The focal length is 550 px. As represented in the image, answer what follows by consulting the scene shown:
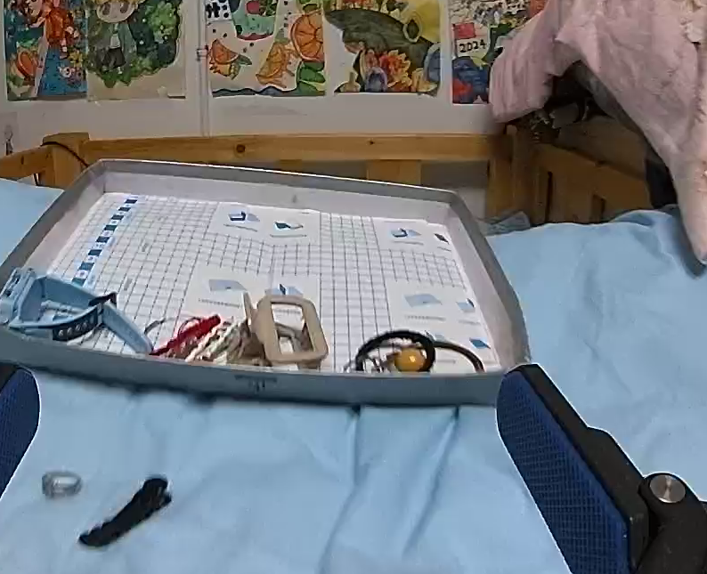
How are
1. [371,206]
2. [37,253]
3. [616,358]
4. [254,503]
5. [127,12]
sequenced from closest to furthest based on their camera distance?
[254,503]
[616,358]
[37,253]
[371,206]
[127,12]

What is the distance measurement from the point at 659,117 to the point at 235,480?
1.665 ft

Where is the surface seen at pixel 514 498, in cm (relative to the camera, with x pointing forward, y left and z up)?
(22.8, -7.4, -9.6)

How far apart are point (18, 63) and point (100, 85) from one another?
0.837 ft

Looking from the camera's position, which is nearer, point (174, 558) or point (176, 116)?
point (174, 558)

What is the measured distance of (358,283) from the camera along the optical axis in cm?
42.3

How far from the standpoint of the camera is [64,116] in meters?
1.165

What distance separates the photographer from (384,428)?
30.5cm

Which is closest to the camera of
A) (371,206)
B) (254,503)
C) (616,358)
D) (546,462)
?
(546,462)

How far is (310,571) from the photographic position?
0.205 m

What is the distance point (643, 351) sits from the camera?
0.324 m

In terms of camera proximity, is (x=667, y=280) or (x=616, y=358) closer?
(x=616, y=358)

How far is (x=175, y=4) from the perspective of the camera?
1.073 m

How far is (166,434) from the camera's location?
0.285 metres

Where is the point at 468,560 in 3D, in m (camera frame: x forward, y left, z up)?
(0.201, -0.050, -0.112)

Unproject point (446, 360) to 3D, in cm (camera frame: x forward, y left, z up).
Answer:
(36.5, -6.3, -5.0)

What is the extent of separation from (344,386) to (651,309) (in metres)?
0.233

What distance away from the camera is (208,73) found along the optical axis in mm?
1135

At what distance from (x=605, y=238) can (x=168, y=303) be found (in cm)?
38.1

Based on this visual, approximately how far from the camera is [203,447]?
0.281m

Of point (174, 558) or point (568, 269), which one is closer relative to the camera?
point (174, 558)

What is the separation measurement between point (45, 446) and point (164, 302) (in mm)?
143

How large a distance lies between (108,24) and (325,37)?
0.520m
